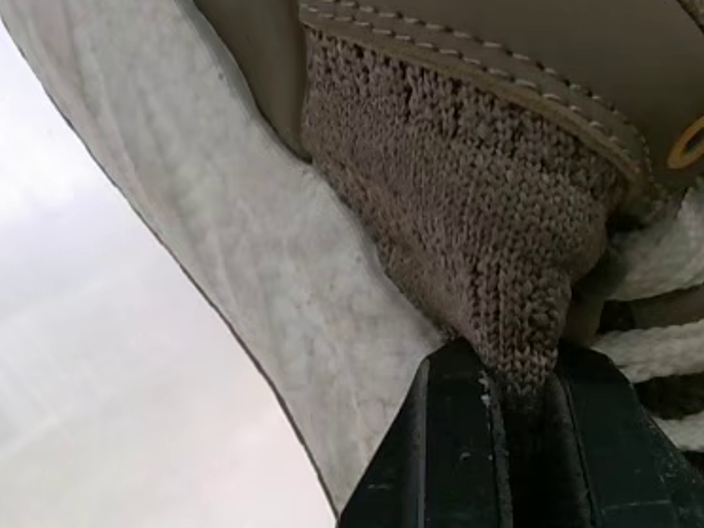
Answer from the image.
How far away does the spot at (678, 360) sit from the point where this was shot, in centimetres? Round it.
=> 9 cm
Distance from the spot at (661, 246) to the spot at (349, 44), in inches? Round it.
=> 2 in
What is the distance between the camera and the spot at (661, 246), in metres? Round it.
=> 0.09 m
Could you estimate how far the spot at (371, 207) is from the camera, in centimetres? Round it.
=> 10 cm
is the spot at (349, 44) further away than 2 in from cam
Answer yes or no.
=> yes
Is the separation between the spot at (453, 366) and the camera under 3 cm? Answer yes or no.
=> no
